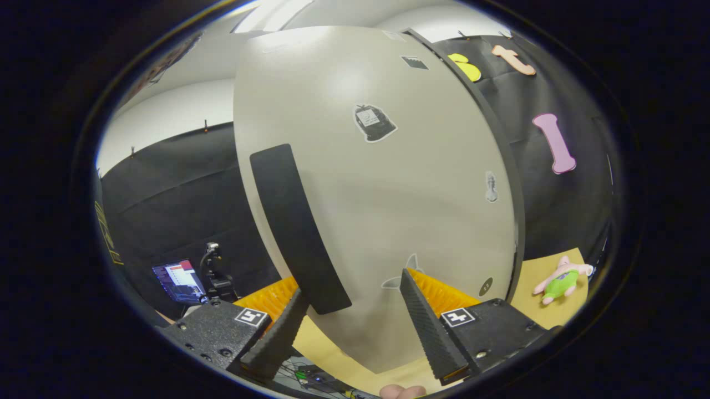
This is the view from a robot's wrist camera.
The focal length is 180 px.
* **proximity winner pixel (328, 280) vs pixel (334, 226):** pixel (328, 280)
* **pixel (421, 171) minus pixel (305, 306) depth (centimeters):** 6.6
* **distance from camera to pixel (345, 113) (centimeters):** 14.3
